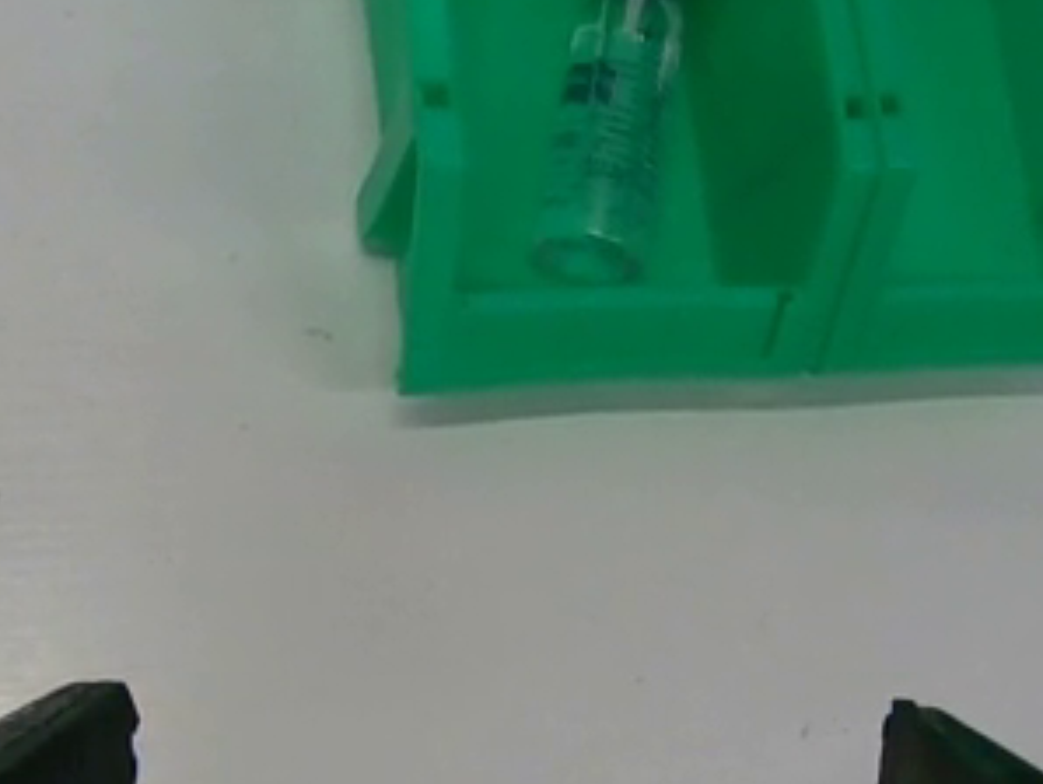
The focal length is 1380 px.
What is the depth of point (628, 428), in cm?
40.0
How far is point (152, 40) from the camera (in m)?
0.38
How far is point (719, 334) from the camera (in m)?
0.37
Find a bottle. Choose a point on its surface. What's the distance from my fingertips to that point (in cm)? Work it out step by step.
Where the fingertips would meet: pixel (497, 726), depth: about 14.9 cm
Bottle: pixel (596, 218), depth: about 37.9 cm
Forward = object depth - fingertip depth = 37.9 - 14.9 = 23.0 cm
Right of the fingertips: about 1.8 cm
Down from the fingertips: about -11.4 cm
Distance = sqrt(forward^2 + right^2 + down^2) = sqrt(23.0^2 + 1.8^2 + (-11.4)^2) = 25.7 cm
